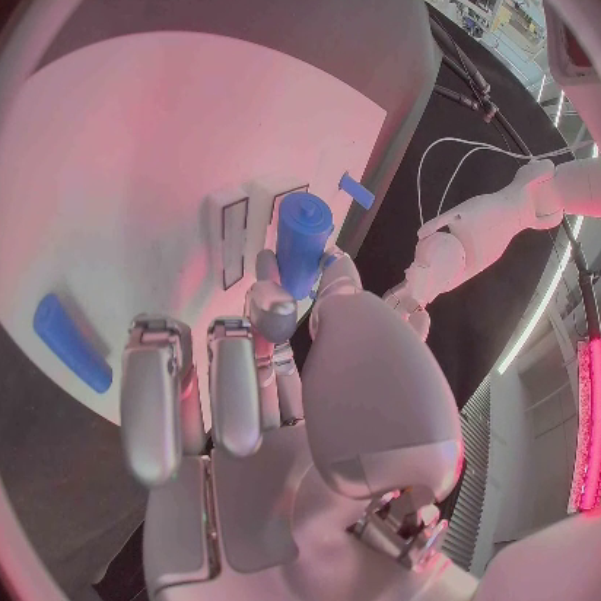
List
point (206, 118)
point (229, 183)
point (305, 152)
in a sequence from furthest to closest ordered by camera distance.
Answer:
point (305, 152) > point (229, 183) > point (206, 118)

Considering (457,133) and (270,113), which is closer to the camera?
(270,113)

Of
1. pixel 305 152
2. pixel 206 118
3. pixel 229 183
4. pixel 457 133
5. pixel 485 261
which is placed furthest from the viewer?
pixel 457 133

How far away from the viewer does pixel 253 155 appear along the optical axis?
0.106m

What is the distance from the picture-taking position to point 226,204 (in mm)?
97

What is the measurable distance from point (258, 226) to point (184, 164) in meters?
0.060

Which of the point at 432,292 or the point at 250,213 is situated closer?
the point at 250,213

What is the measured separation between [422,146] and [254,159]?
66.7 centimetres

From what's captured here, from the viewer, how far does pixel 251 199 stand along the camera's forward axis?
112mm

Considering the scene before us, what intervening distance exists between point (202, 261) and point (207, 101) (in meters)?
0.076

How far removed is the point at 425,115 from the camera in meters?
0.452

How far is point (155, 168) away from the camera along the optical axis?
65 millimetres

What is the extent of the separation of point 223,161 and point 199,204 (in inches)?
0.90

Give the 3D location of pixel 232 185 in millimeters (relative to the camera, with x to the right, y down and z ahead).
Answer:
(-41, -55, 107)

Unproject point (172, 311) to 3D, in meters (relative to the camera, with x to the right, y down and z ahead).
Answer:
(-0.084, 0.005, 0.116)

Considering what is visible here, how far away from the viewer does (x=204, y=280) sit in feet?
0.428

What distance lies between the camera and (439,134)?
0.451 metres

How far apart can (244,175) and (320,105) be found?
7.8 cm

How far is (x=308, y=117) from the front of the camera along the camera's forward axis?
4.85 inches

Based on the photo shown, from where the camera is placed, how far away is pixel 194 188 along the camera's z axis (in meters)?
0.088

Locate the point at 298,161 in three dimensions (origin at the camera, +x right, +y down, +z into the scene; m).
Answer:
(-0.003, -0.090, 0.145)

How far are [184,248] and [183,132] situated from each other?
0.052 metres

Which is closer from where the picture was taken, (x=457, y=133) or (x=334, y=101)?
(x=334, y=101)
